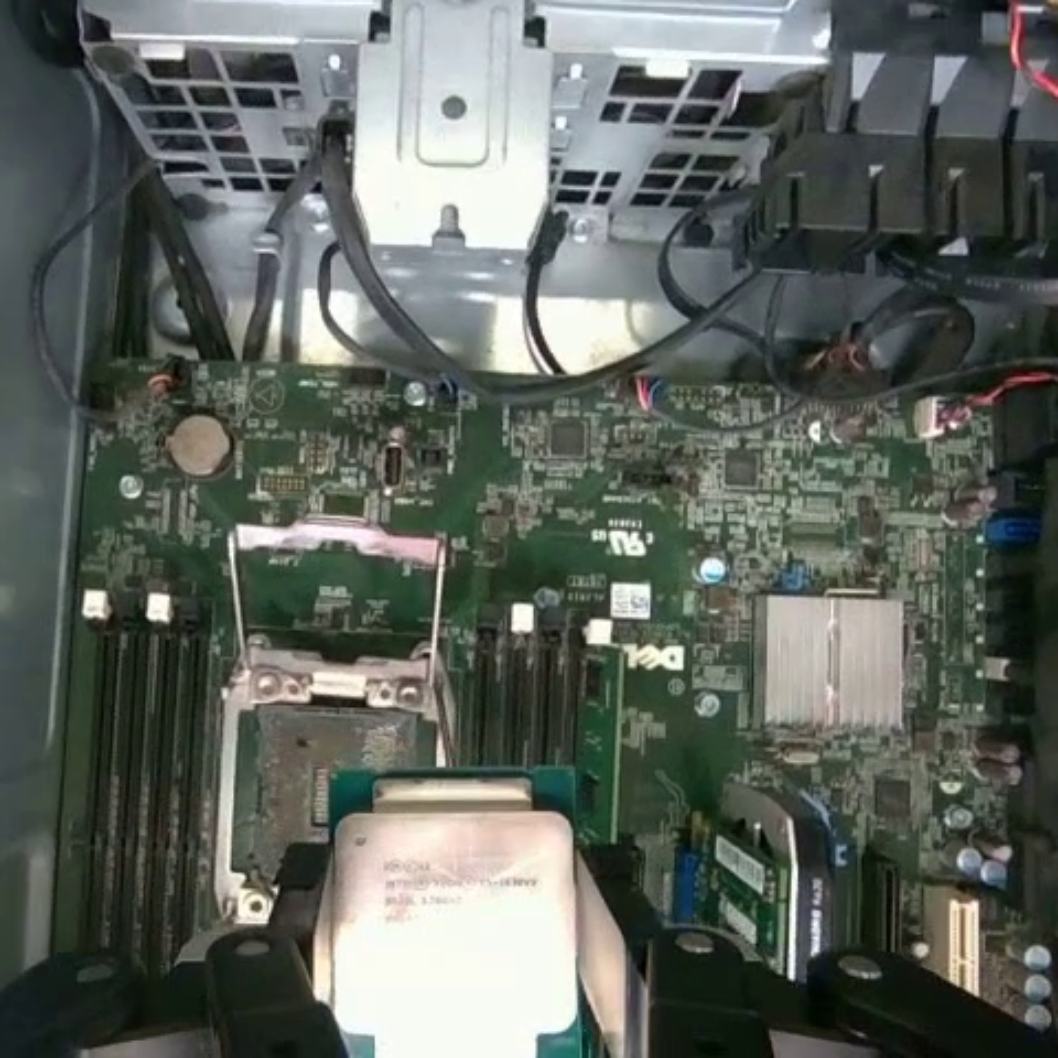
> After mirroring the image top-to-bottom, is the silver heatsink on the right or left side?
right
> For someone behind the camera facing the same way, is the silver heatsink on their right-hand side?
yes
